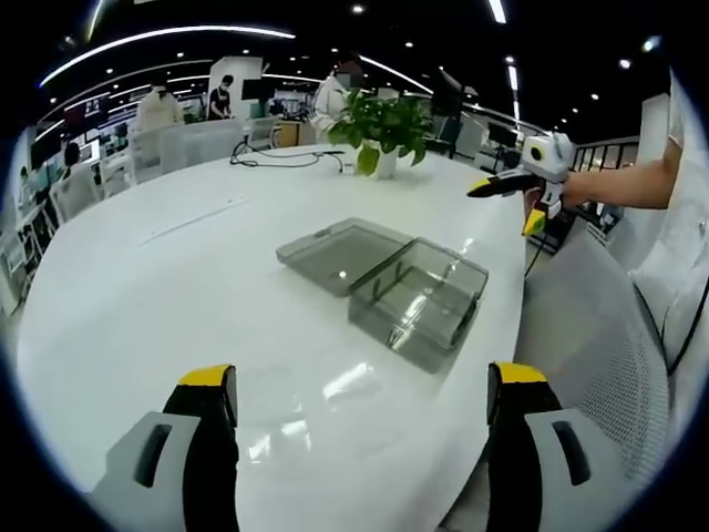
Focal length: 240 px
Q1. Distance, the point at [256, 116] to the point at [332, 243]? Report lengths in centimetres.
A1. 366.3

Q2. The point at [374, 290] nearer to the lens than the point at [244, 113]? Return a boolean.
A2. True

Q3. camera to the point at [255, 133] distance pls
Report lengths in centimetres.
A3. 225.2

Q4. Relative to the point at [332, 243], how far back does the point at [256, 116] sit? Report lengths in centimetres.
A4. 246.7

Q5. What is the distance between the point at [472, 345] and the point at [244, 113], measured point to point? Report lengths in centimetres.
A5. 399.0

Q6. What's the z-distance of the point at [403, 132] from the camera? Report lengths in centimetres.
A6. 60.9

